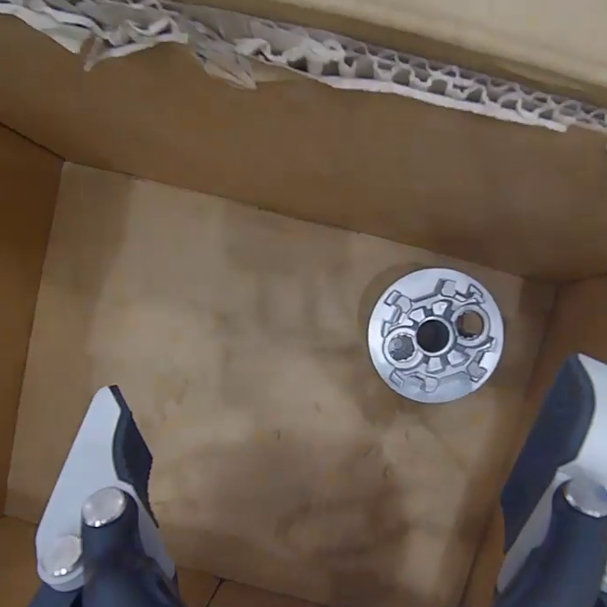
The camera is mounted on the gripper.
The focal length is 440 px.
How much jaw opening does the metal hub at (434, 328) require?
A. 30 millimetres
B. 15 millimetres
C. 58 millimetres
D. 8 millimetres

C

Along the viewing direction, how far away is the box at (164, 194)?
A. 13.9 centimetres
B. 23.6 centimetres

B

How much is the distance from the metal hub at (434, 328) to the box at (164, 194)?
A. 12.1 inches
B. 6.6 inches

B

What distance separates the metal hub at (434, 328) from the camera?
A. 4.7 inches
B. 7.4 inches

B

